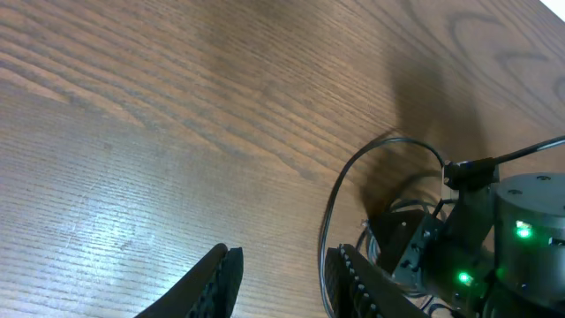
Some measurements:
Between the point at (127,237) and the point at (268,238), the object deeper in the scene is the point at (268,238).
Looking through the camera, the point at (406,60) is about 34.5 cm away.
The distance from the camera to the point at (259,222) is 30.4 cm.
With the point at (262,192) set to zero depth, the point at (465,41) sits at 7.3 cm.
Along the camera's viewing axis, the point at (273,160) is 30.1 cm out.
distance from the point at (273,160) to the point at (127,237) is roughly 15.5 cm
